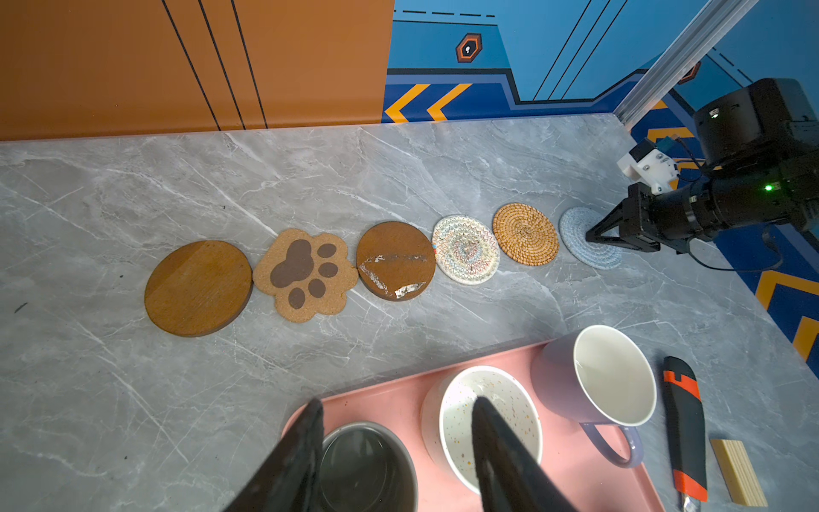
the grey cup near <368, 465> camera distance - 0.29 metres.
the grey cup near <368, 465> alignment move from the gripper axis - Left 0.03 metres and down 0.22 metres.
